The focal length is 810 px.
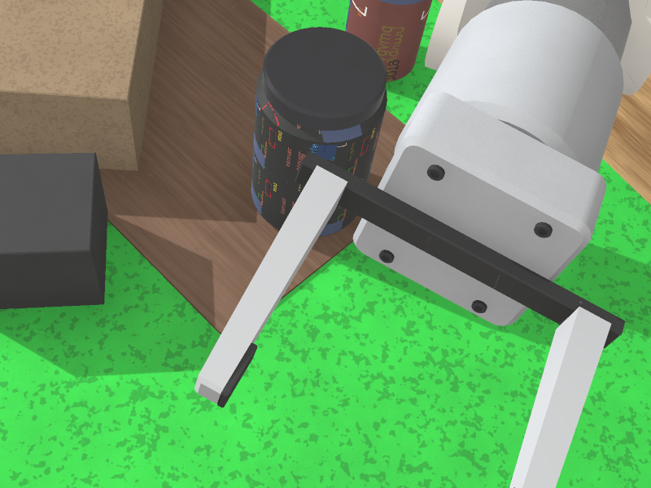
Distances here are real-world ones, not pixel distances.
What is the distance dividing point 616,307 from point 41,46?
43.7cm

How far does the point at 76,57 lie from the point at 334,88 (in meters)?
0.19

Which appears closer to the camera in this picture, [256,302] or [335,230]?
[256,302]

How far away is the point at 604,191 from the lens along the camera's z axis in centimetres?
23.6

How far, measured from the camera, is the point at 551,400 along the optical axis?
8.54 inches

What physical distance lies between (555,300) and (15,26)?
0.45 metres

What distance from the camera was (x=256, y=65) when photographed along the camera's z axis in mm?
665

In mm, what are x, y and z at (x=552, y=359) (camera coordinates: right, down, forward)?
(65, 33, 233)

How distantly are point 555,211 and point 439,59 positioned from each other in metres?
0.23

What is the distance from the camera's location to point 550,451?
0.21 m

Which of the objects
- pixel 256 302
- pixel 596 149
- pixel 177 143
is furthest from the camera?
pixel 177 143

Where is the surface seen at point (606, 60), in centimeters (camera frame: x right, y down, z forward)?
(9.4, -6.1, 27.1)

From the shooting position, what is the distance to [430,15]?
72.5 cm

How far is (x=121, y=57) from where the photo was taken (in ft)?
1.80

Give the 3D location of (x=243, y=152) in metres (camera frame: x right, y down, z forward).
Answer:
(-0.062, -0.069, 0.615)

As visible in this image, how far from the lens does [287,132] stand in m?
0.49

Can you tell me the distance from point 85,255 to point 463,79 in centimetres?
29.9

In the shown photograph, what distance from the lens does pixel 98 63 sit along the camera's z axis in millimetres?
545

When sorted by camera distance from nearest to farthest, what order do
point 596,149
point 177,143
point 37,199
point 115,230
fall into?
point 596,149
point 37,199
point 115,230
point 177,143

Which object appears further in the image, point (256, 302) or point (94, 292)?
point (94, 292)

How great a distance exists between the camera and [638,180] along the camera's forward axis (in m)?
0.95

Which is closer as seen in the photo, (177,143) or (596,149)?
(596,149)

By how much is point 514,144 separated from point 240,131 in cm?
41.4
